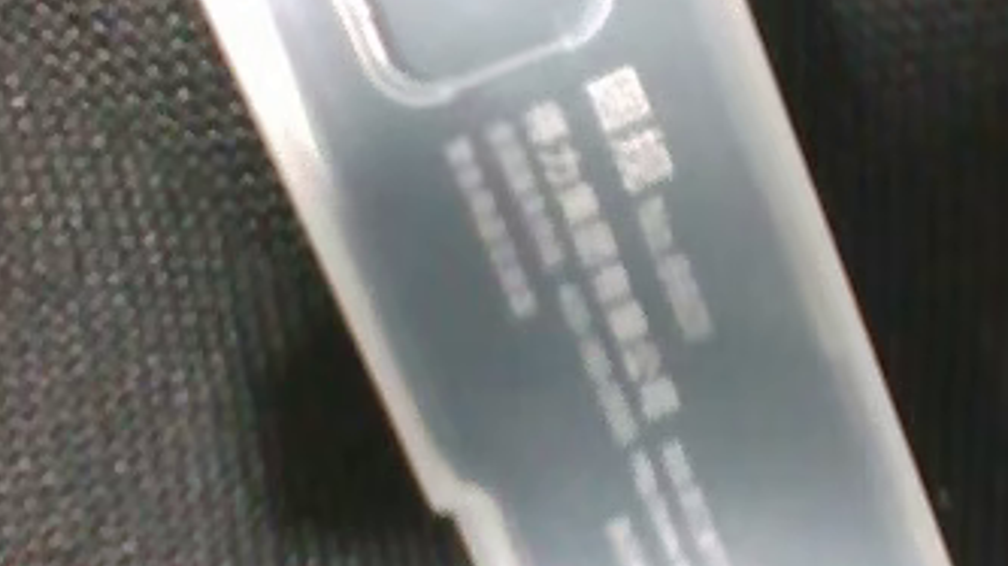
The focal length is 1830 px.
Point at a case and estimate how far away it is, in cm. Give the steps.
Pixel: (625, 428)
Edge pixels: (416, 476), (859, 313)
Size in pixels = sqrt((859 - 416)^2 + (476 - 313)^2) = 472 px
Real size: about 3.3 cm
Depth = focal length * real size / size in pixels = 1830 * 3.3 / 472 = 12.8 cm
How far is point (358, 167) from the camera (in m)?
0.120
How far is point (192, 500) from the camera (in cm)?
14.2
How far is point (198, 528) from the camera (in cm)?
14.3
